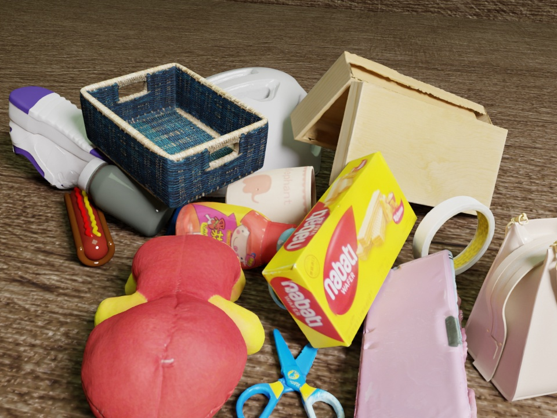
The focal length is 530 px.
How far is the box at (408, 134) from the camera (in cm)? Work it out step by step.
Opposite edges: (296, 107), (496, 182)
Real size: about 27.5 cm
Apparent size = sqrt((496 - 296)^2 + (182 - 107)^2) = 214 px
Distance from the camera = focal length * real size / apparent size = 530 * 27.5 / 214 = 68.1 cm
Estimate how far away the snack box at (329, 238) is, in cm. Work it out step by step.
Opposite edges: (400, 188), (294, 321)
Real size: about 16.5 cm
Apparent size = sqrt((400 - 294)^2 + (321 - 188)^2) = 170 px
Distance from the camera = focal length * real size / apparent size = 530 * 16.5 / 170 = 51.4 cm
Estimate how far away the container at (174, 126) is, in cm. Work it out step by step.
Opposite edges: (85, 128), (268, 128)
Real size: about 21.8 cm
Apparent size = 268 - 85 = 183 px
Distance from the camera = focal length * real size / apparent size = 530 * 21.8 / 183 = 63.1 cm
